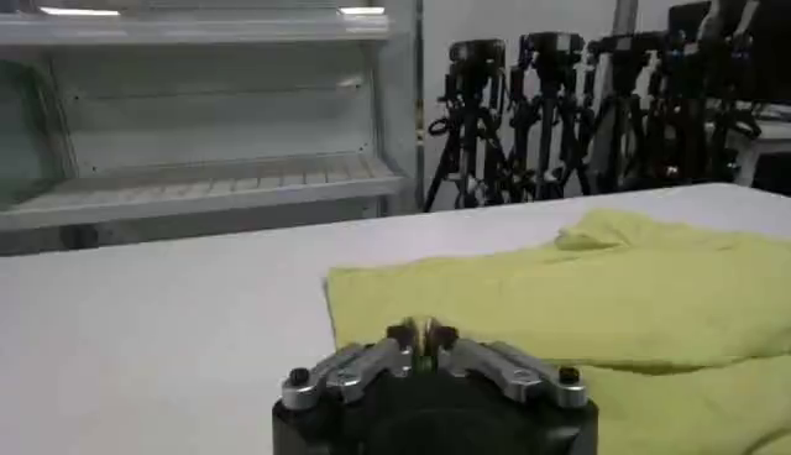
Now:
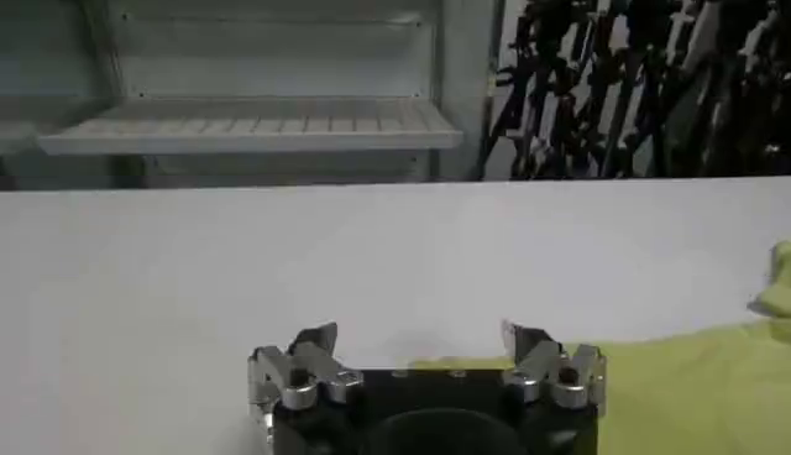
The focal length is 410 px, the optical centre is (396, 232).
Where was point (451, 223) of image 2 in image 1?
[381, 249]
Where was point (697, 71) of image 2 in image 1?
[602, 110]
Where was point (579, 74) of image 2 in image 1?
[499, 120]
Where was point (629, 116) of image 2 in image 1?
[553, 153]
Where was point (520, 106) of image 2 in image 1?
[457, 152]
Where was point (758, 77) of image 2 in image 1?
[654, 112]
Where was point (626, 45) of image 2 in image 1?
[539, 92]
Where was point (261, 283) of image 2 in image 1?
[211, 312]
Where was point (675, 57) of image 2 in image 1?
[584, 100]
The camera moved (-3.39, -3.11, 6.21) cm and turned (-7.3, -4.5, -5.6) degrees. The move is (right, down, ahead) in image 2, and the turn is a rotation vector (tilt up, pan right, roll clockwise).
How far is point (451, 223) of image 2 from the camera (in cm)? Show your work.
Match in image 1: (381, 249)
Lens distortion: small
With the camera's turn undone = (381, 249) rotated by (7.3, 4.5, 5.6) degrees = (414, 197)
Parallax in x = 414 − 451 = -37 px
Pixels from centre = 414 − 396 = 18 px
Depth = (focal length × move right − pixels from centre × move ahead) ÷ parallax = (410 × (-3.39) − 18 × 6.21) ÷ (-37) = (-1389.9 − 111.78) ÷ (-37) = -1501.68 ÷ (-37) = 40.6 cm
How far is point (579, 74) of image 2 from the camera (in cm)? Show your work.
Match in image 1: (499, 120)
Lens distortion: small
With the camera's turn undone = (499, 120) rotated by (7.3, 4.5, 5.6) degrees = (553, 71)
Parallax in x = 553 − 579 = -26 px
Pixels from centre = 553 − 396 = 157 px
Depth = (focal length × move right − pixels from centre × move ahead) ÷ parallax = (410 × (-3.39) − 157 × 6.21) ÷ (-26) = (-1389.9 − 974.97) ÷ (-26) = -2364.87 ÷ (-26) = 91.0 cm
